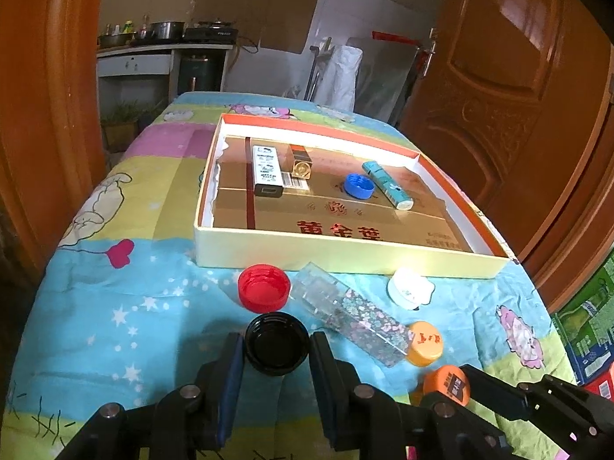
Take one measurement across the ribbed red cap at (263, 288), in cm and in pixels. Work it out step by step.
Real size ≈ 3.2 cm
Opposite edges: (237, 291), (290, 285)
Size in pixels = √((290 − 237)² + (291 − 285)²) = 53 px
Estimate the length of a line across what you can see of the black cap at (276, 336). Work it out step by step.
Real size ≈ 3.1 cm
Opposite edges: (275, 312), (279, 376)
Size in pixels = √((279 − 275)² + (376 − 312)²) = 64 px
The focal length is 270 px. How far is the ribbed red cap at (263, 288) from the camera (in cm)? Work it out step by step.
Distance = focal length × real size / size in pixels = 270 × 3.2 / 53 = 16.3 cm
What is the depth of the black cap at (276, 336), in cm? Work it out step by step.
Distance = focal length × real size / size in pixels = 270 × 3.1 / 64 = 13.1 cm
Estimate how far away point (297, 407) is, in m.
0.122
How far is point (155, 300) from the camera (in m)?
0.144
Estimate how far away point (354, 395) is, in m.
0.077
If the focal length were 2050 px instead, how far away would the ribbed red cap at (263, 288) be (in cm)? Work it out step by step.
Distance = focal length × real size / size in pixels = 2050 × 3.2 / 53 = 123.8 cm
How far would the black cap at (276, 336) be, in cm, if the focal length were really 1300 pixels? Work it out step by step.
Distance = focal length × real size / size in pixels = 1300 × 3.1 / 64 = 63.0 cm
